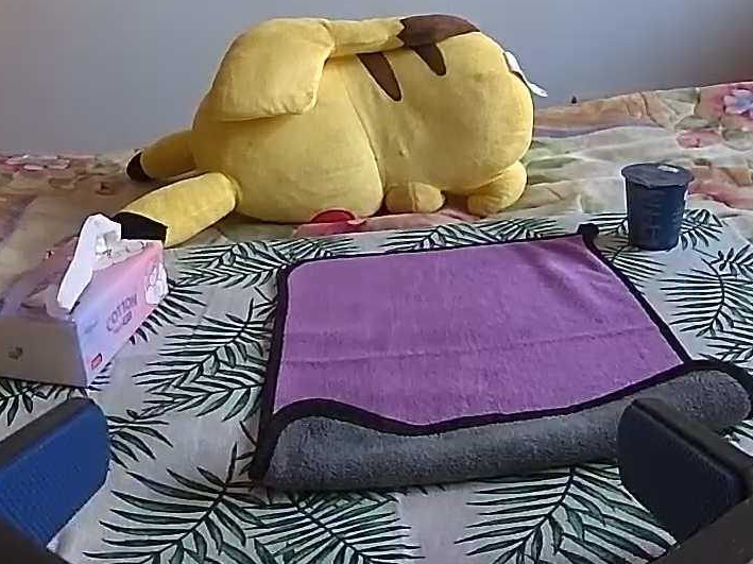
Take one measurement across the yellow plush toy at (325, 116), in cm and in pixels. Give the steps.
Actual size ≈ 21.2 cm
Opposite edges: (316, 19), (334, 209)
Size in pixels = √((334 − 316)² + (209 − 19)²) = 191 px
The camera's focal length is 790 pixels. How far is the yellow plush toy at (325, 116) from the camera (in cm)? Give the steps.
Distance from the camera = focal length × actual size / size in pixels = 790 × 21.2 / 191 = 87.7 cm
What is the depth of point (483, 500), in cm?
39.6
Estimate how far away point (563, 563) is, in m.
0.338
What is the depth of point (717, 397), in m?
0.417
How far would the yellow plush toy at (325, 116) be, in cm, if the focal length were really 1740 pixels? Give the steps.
Distance from the camera = focal length × actual size / size in pixels = 1740 × 21.2 / 191 = 193.1 cm
